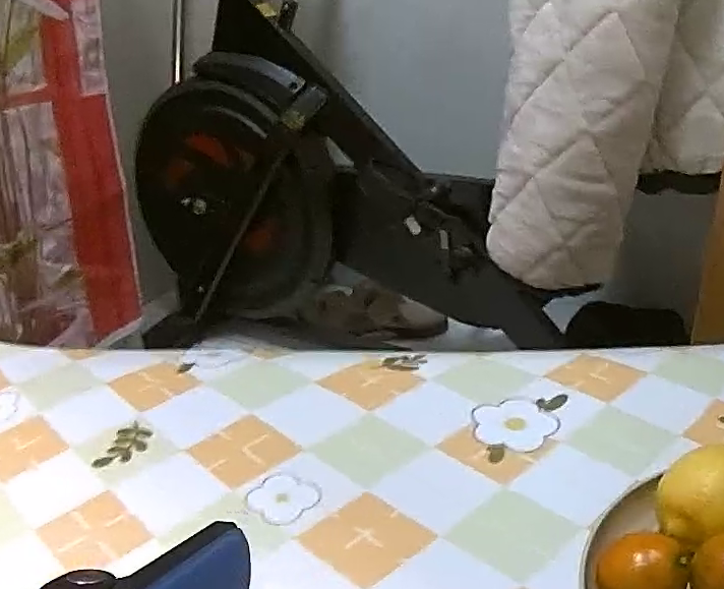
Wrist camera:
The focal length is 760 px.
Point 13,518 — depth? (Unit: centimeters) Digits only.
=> 41.8
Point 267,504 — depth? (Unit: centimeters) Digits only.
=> 42.6
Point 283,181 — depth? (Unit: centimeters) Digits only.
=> 129.1
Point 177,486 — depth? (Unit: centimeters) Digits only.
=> 44.2
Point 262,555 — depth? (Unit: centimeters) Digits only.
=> 39.0
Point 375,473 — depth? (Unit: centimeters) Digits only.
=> 44.6
